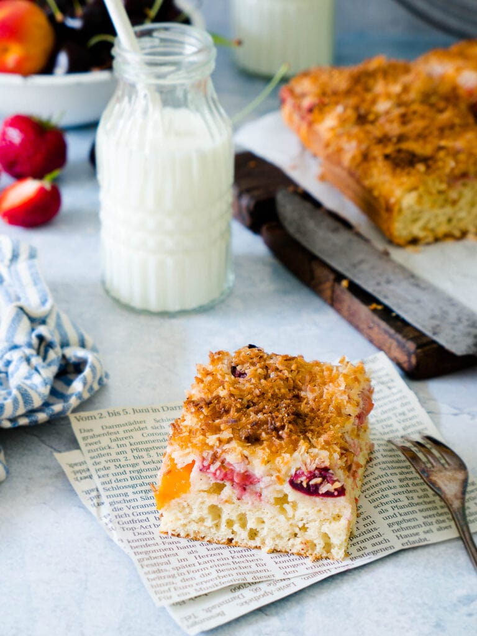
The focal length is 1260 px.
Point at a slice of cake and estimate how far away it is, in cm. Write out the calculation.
Location: (268, 453)
Opposite edges: (161, 531), (369, 379)
Size in the image = √((369 − 161)² + (531 − 379)²) = 258 px
Physical size ≈ 10.0 cm
Distance = focal length × physical size ÷ size in the image = 1260 × 10.0 ÷ 258 = 48.8 cm
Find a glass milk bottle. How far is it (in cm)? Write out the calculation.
Location: (164, 176)
Opposite edges: (164, 23), (167, 310)
Size in the image = √((167 − 164)² + (310 − 23)²) = 287 px
Physical size ≈ 13.8 cm
Distance = focal length × physical size ÷ size in the image = 1260 × 13.8 ÷ 287 = 60.6 cm
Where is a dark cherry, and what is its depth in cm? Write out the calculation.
Location: (314, 488)
Opposite edges: (289, 478), (344, 487)
Size in the image = √((344 − 289)² + (487 − 478)²) = 56 px
Physical size ≈ 2.1 cm
Distance = focal length × physical size ÷ size in the image = 1260 × 2.1 ÷ 56 = 47.2 cm
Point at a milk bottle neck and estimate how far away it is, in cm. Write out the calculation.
Location: (166, 56)
Opposite edges: (113, 63), (214, 50)
Size in the image = √((214 − 113)² + (63 − 50)²) = 102 px
Physical size ≈ 4.7 cm
Distance = focal length × physical size ÷ size in the image = 1260 × 4.7 ÷ 102 = 58.1 cm
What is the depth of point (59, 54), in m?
0.750
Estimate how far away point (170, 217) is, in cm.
60.5
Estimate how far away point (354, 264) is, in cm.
63.6
